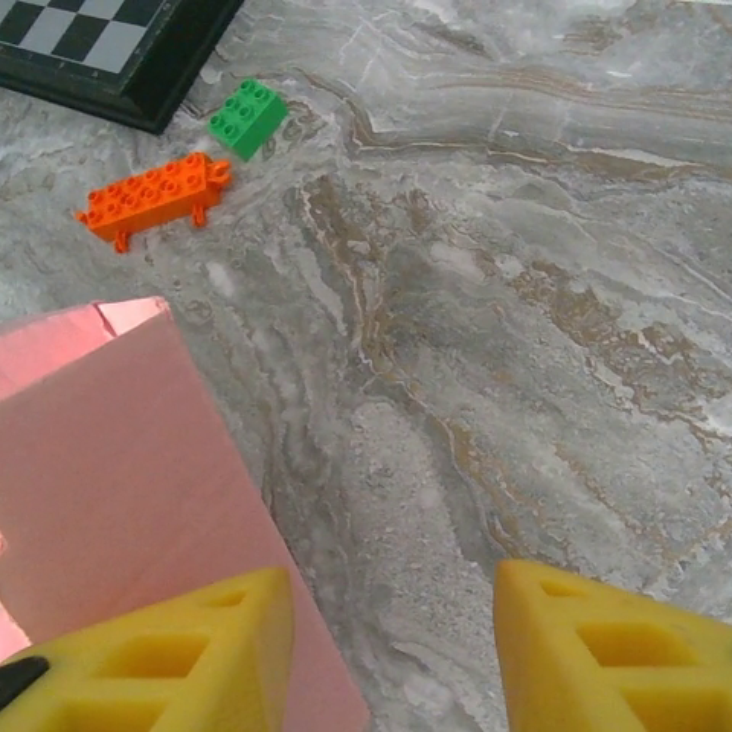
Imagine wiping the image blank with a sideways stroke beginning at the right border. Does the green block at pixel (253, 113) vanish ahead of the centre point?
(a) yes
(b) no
(b)
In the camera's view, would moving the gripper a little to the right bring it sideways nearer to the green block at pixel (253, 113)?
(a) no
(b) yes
(a)
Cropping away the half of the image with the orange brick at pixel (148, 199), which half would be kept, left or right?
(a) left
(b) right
(b)
